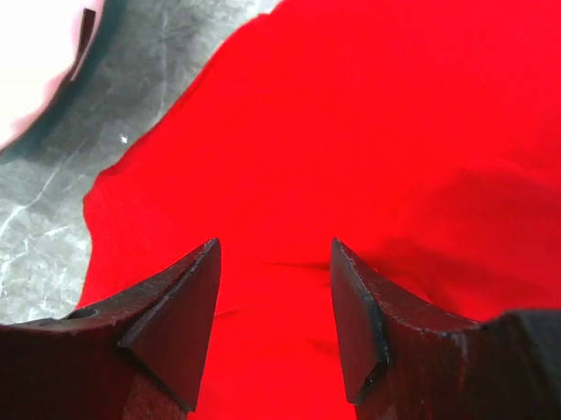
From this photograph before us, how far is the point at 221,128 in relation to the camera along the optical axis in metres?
0.239

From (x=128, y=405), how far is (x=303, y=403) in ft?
0.650

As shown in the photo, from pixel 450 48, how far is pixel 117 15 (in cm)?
22.6

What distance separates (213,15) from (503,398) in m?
0.260

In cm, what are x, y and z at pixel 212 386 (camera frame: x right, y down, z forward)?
(-4.9, 12.6, 26.0)

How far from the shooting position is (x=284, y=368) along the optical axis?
24.3cm

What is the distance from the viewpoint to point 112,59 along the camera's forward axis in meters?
0.262

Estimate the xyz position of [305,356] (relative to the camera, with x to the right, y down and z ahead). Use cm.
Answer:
(1.6, 9.6, 23.8)

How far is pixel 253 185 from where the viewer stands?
0.237m

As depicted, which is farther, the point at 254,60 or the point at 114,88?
the point at 114,88

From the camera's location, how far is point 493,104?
0.637 feet

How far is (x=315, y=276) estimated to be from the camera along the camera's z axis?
23.2cm

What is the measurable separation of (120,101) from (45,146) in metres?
0.079

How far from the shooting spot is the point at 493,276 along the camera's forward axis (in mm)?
203

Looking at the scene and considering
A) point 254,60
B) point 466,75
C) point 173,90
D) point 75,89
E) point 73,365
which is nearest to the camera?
point 73,365

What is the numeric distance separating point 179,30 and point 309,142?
120mm

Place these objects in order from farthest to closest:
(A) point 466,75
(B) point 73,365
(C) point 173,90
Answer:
1. (C) point 173,90
2. (A) point 466,75
3. (B) point 73,365

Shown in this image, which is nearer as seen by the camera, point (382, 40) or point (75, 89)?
point (382, 40)

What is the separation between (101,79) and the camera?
26.7 centimetres

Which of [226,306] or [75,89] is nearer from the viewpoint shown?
[226,306]

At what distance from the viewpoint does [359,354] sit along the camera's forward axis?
8.4 centimetres

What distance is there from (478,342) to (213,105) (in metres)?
0.226

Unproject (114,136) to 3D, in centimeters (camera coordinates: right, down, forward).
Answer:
(-12.3, -5.5, 26.8)
